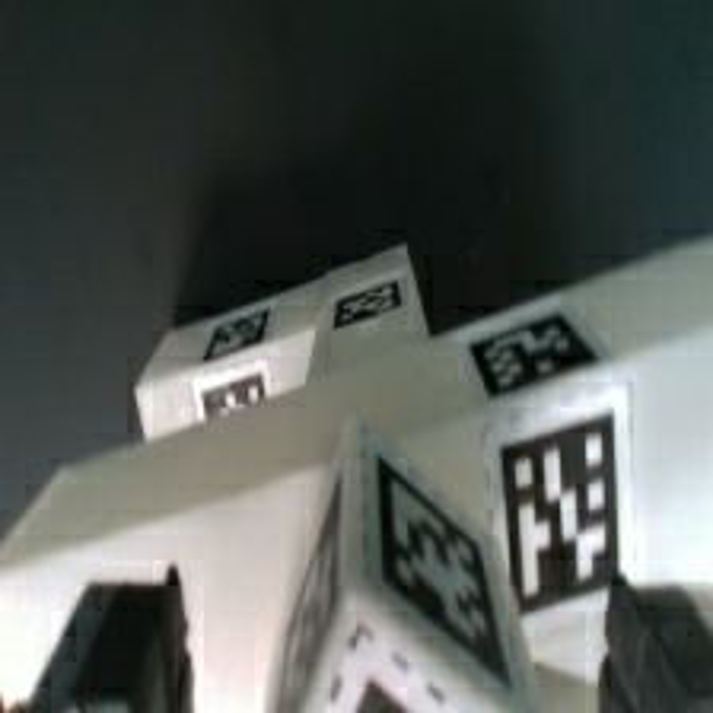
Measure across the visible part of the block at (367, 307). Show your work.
Physical size: about 3.0 cm
Endpoints: (320, 323), (420, 290)
Apparent size = sqrt((420 - 320)^2 + (323 - 290)^2) = 105 px
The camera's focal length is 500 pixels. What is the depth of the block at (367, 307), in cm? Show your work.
Distance from the camera = focal length * physical size / apparent size = 500 * 3.0 / 105 = 14.3 cm
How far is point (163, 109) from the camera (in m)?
0.18
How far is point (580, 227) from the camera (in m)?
0.18
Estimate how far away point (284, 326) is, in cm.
16.5
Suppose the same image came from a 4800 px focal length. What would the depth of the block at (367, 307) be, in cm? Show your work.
Distance from the camera = focal length * physical size / apparent size = 4800 * 3.0 / 105 = 137.1 cm
